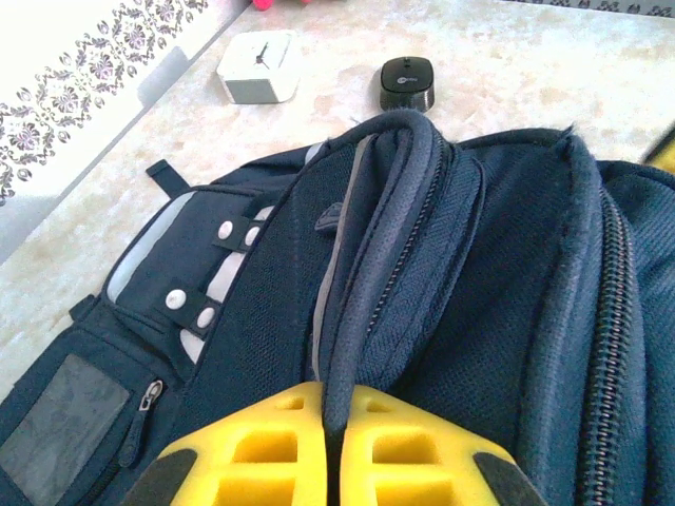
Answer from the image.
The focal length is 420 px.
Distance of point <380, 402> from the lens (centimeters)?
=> 8 centimeters
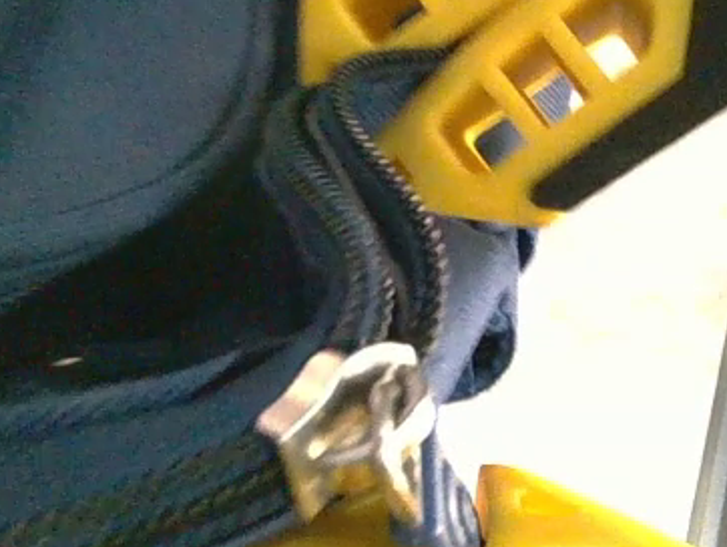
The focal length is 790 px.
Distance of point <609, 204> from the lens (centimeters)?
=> 37 centimeters
